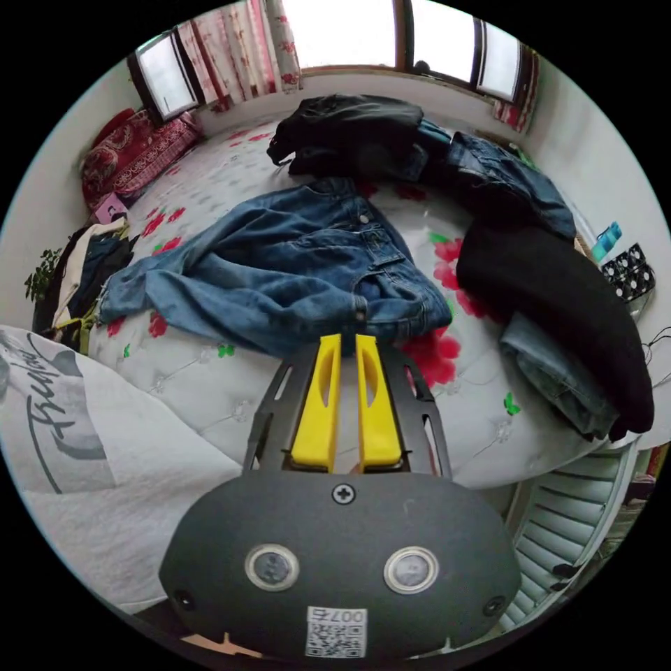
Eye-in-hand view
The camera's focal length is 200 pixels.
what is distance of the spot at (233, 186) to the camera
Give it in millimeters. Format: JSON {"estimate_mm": 447}
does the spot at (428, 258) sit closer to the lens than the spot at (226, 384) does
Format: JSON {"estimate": false}
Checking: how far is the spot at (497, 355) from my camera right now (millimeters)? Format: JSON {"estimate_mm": 247}
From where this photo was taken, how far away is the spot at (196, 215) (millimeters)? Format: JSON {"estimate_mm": 417}
